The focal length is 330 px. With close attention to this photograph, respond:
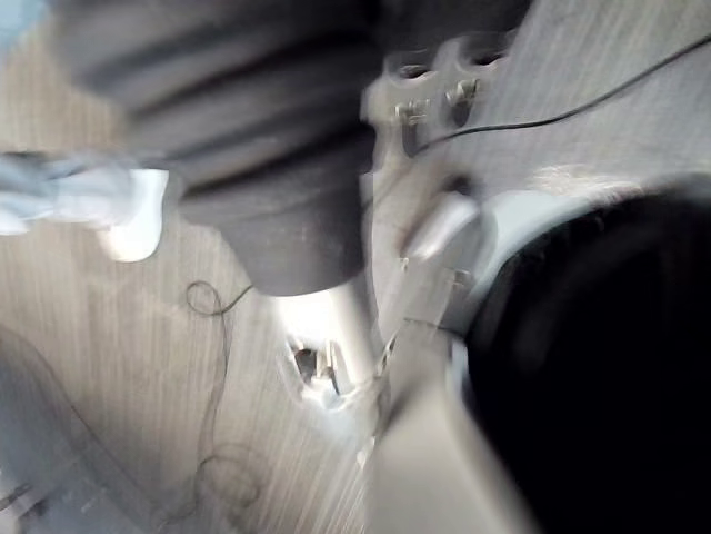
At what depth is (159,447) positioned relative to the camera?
3.481ft

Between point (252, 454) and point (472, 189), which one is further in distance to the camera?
point (252, 454)

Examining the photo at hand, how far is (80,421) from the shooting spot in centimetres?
118.5

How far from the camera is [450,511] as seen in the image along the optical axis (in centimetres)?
23.2

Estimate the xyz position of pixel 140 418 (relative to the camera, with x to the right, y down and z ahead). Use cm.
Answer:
(-65.5, 43.8, 106.4)

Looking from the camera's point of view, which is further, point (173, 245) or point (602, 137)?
point (173, 245)

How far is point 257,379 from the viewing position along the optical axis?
0.885 metres

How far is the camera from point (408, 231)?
0.678 m

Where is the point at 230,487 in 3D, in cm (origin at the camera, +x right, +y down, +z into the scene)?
(-34.3, 60.9, 98.8)

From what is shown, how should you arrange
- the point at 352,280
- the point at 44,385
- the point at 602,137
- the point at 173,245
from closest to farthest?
the point at 352,280 → the point at 602,137 → the point at 173,245 → the point at 44,385

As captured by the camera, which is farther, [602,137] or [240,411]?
[240,411]

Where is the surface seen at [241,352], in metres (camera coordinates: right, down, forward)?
(-0.278, 0.188, 0.883)

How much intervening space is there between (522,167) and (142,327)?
1.041m

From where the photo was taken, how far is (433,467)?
0.814ft

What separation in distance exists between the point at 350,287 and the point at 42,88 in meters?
1.224

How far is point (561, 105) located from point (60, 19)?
65.4cm

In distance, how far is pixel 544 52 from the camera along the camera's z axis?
0.543 m

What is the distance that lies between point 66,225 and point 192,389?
62.8cm

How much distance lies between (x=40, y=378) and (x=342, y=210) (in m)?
1.591

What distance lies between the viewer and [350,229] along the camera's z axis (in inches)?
7.15

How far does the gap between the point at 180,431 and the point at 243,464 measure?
0.749ft

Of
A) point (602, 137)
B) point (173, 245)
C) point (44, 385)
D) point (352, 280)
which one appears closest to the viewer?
point (352, 280)

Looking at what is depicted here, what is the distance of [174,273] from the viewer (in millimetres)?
902
